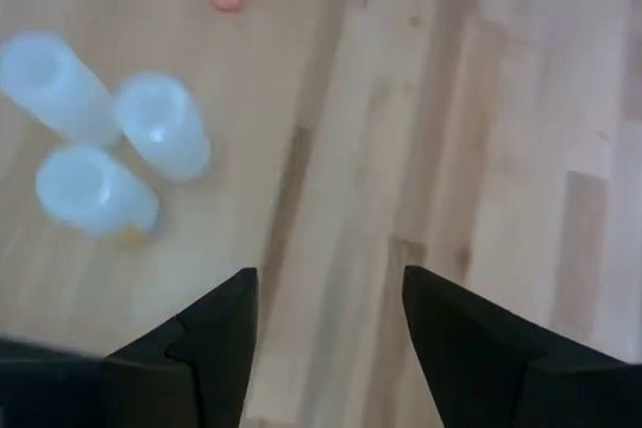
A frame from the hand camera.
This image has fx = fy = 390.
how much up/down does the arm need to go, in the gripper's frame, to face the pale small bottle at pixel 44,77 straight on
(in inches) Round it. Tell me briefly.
A correction of 2in up.
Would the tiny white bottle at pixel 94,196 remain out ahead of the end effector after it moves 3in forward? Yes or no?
Yes.
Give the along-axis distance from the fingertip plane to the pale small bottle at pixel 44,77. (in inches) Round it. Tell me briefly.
Estimated 3in.
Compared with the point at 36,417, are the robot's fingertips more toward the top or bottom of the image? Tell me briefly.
The robot's fingertips are nearer the top of the image than the point at 36,417.
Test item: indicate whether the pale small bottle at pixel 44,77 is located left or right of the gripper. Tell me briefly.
Hmm, left.
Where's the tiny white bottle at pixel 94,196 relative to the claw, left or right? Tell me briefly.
For the tiny white bottle at pixel 94,196, it's left.
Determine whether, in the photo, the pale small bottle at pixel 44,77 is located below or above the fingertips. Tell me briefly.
The pale small bottle at pixel 44,77 appears above the fingertips in the photo.
